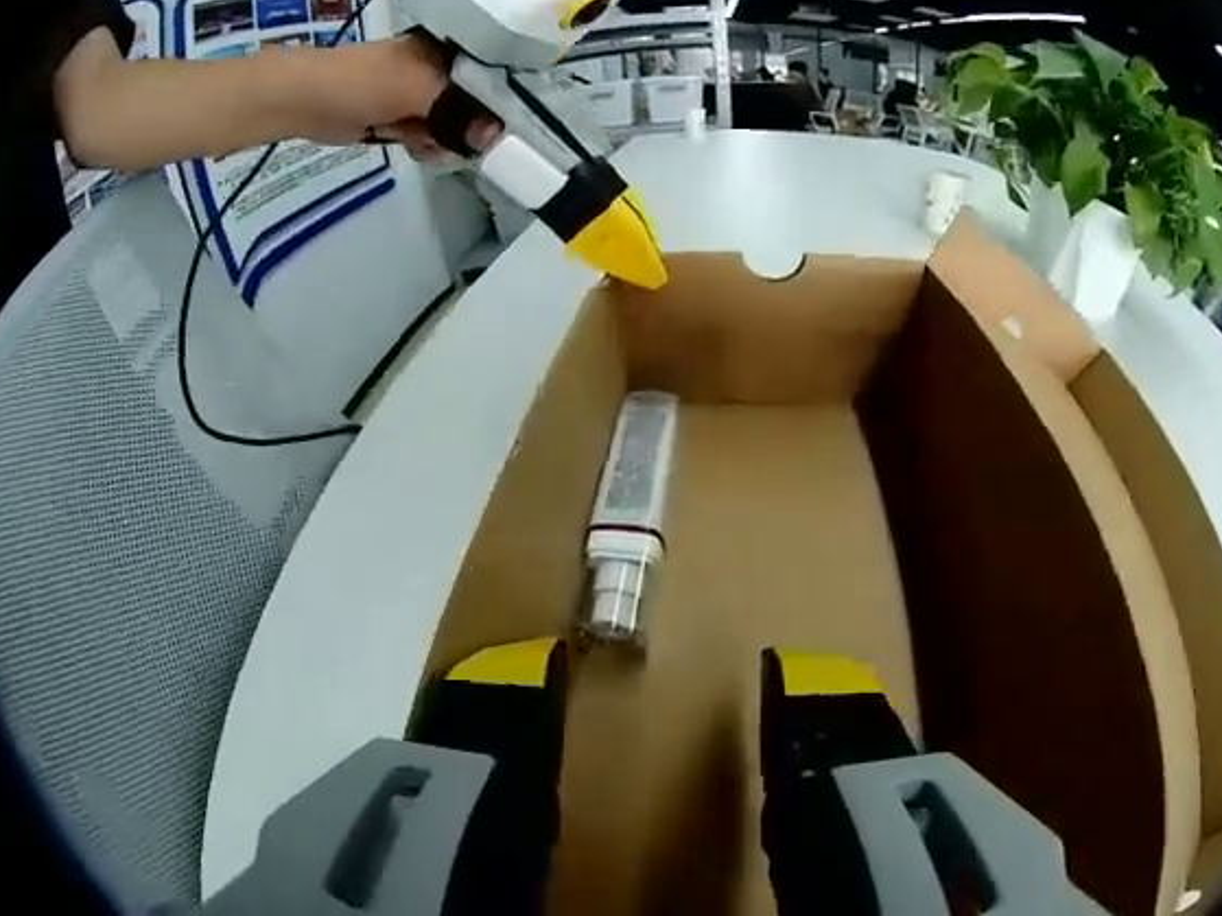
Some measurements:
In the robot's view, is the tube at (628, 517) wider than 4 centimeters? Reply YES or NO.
NO
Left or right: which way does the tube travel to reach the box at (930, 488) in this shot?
right
